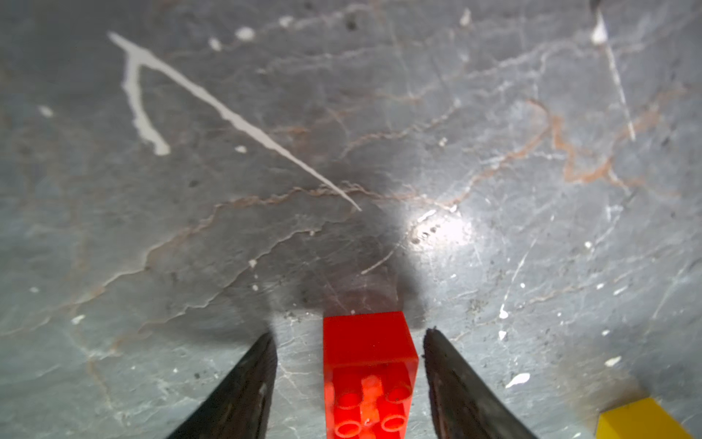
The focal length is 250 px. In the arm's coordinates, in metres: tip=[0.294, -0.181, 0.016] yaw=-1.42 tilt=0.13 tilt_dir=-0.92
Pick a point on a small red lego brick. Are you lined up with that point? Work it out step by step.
Small red lego brick: at (371, 360)
Going straight down, the gripper lands at: (350, 348)
Offset right in the picture ~ 0.005 m
Offset up in the picture ~ 0.010 m (measured in the arm's xy plane; from this camera angle, the point appears below the landing spot)
Picture right, in the arm's axes = (cos(yaw), sin(yaw)) = (cos(-1.42), sin(-1.42)) = (0.150, -0.989)
Picture up, in the arm's axes = (-sin(yaw), cos(yaw)) = (0.989, 0.150)
Move = offset right * picture right + offset up * picture up = 0.005 * (0.150, -0.989) + 0.010 * (0.989, 0.150) = (0.011, -0.003) m
New position = tip + move = (0.294, -0.181) + (0.011, -0.003) = (0.305, -0.184) m
Distance to move = sqrt(0.011**2 + (-0.003)**2) = 0.011 m
Lined up (within 0.02 m)? 0.011 < 0.02, so yes
